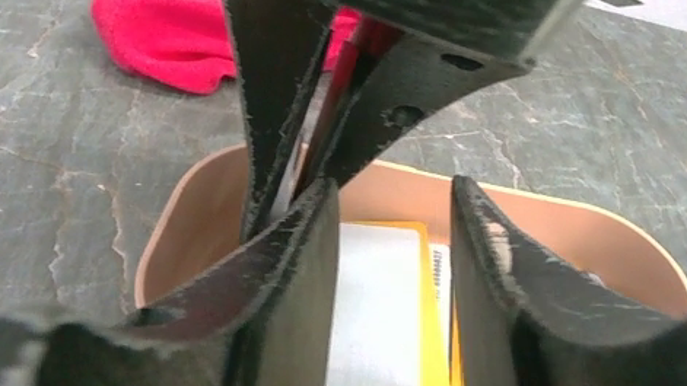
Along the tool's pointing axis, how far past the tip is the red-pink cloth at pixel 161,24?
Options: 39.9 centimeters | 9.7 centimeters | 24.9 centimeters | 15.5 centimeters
15.5 centimeters
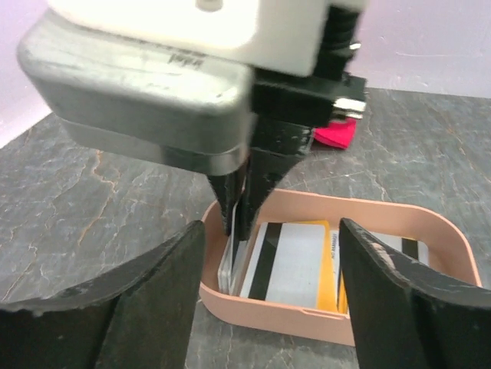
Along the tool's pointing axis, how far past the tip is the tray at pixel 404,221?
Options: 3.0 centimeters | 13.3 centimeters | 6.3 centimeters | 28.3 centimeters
6.3 centimeters
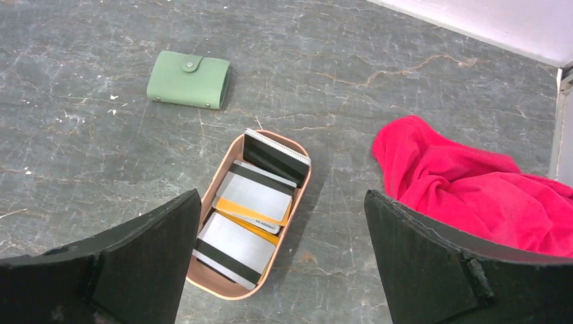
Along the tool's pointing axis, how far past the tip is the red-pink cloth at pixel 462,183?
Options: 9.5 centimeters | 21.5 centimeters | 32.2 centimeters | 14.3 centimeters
9.5 centimeters
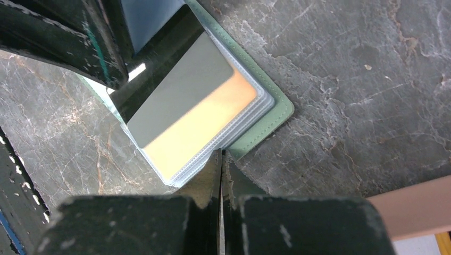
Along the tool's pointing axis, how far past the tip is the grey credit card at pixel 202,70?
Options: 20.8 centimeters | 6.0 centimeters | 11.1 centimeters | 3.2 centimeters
3.2 centimeters
